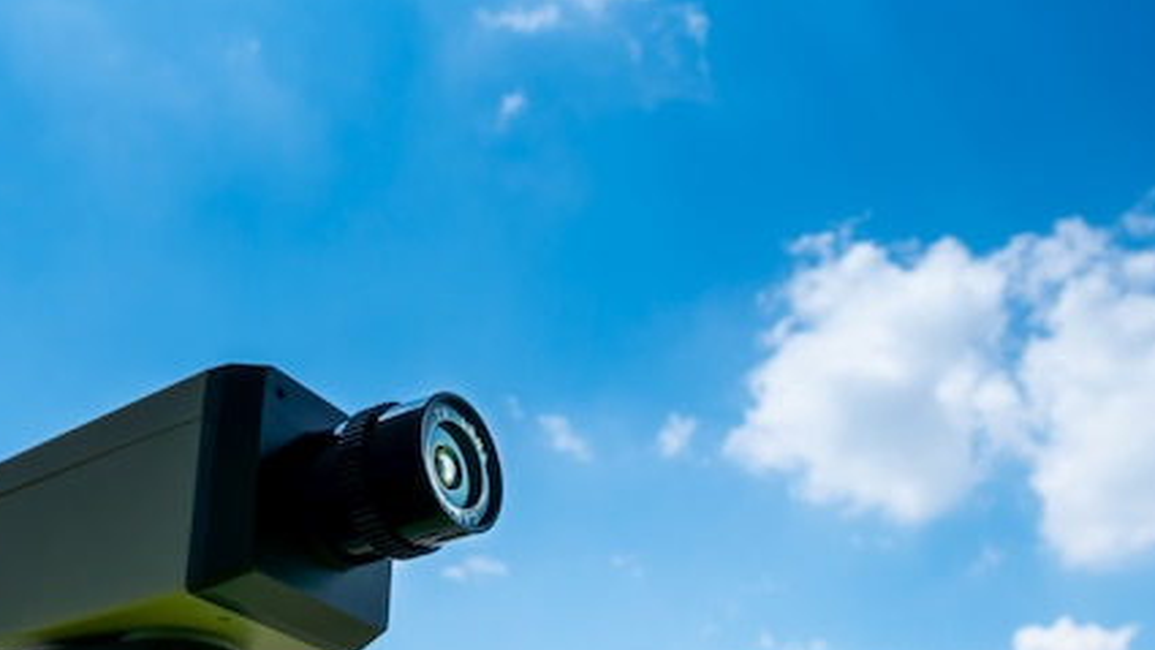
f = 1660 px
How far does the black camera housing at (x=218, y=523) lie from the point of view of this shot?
15.5 inches
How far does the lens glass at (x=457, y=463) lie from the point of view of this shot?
16.8 inches
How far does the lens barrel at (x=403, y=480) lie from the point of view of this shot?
15.6 inches
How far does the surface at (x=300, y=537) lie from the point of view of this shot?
15.9 inches
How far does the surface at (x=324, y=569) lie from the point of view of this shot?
16.3 inches
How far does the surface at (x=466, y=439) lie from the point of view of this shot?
17.0 inches
